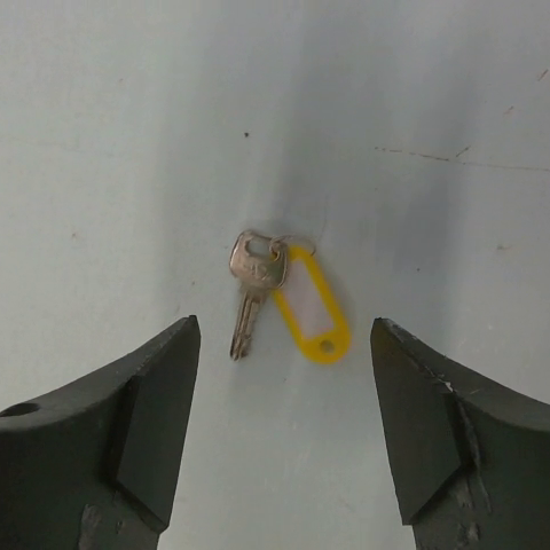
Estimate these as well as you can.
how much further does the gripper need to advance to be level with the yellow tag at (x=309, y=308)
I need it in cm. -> 2.7 cm.
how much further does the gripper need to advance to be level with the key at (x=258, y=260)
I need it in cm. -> 4.4 cm.
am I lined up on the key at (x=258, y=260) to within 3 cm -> Yes.
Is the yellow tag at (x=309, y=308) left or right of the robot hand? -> Right.
